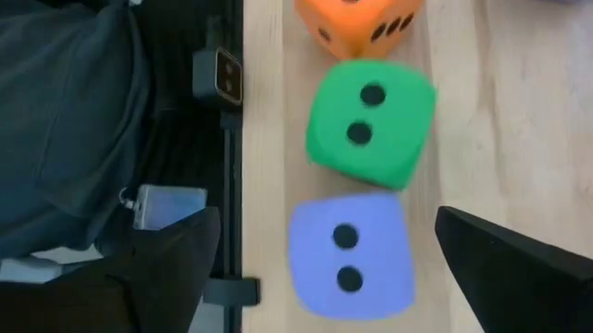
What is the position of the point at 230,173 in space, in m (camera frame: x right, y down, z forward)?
(-0.069, 0.006, 0.306)

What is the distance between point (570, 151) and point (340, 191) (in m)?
0.18

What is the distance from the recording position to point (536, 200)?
0.758 feet

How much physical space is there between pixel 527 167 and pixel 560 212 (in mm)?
40

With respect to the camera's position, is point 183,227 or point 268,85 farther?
point 268,85

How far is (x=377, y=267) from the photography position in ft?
0.59

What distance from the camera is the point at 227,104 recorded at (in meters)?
0.28

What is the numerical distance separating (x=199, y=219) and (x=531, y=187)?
0.26 m

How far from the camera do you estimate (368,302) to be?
181 millimetres

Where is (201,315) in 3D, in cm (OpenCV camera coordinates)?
(-9.6, 14.7, 29.4)

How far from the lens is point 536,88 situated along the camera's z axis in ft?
0.78

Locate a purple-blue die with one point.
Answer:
[350, 254]

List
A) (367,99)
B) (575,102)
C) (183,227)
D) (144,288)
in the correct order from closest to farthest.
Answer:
(144,288) → (183,227) → (367,99) → (575,102)

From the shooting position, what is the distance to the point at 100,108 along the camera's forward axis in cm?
36.1

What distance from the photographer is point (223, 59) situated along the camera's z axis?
0.27 m

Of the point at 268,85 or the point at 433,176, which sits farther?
the point at 268,85

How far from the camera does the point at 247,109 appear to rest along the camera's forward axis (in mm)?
306

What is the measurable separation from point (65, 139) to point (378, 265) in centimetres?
37.0
